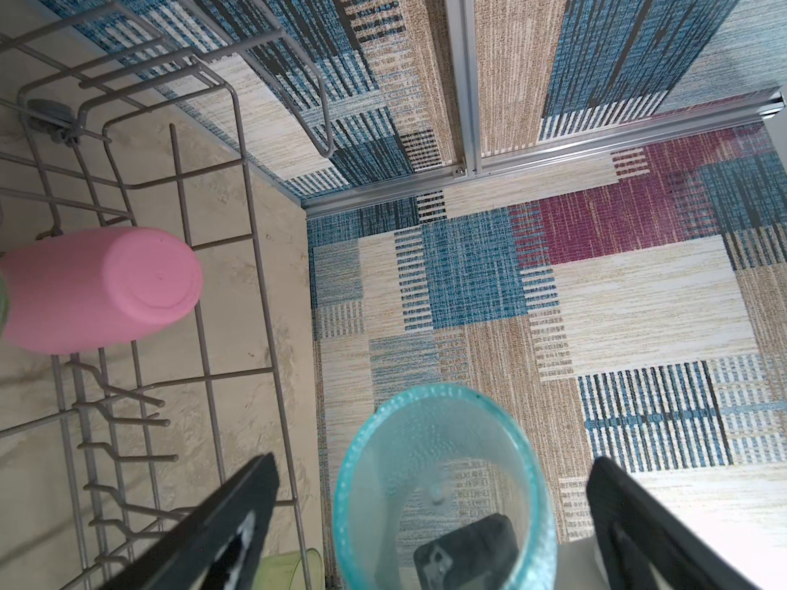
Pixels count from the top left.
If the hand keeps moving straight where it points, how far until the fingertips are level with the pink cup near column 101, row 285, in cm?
10.8 cm
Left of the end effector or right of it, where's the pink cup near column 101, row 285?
left
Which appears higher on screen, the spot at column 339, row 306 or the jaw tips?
the spot at column 339, row 306
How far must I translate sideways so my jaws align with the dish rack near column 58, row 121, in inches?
left 11.5 in
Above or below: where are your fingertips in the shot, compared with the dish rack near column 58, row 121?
below
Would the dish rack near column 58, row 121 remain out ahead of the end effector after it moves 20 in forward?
nope
